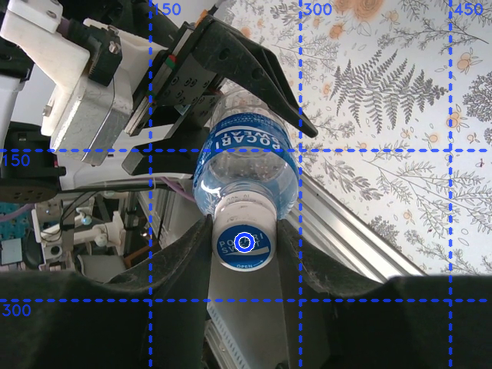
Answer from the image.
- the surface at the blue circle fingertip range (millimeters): 17
